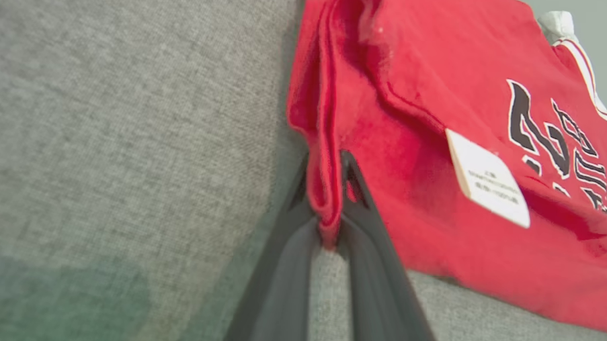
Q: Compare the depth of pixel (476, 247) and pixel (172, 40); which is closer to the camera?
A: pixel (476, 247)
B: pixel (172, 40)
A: B
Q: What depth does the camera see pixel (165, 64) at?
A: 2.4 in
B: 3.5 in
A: B
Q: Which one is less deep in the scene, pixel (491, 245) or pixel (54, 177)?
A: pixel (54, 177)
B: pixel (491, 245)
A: A
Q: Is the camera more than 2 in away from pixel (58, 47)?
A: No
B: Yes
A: B
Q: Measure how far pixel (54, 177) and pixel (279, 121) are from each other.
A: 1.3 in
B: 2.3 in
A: B
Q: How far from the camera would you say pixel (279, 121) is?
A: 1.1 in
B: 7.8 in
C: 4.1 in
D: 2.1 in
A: C
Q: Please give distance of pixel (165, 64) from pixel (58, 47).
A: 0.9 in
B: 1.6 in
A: A
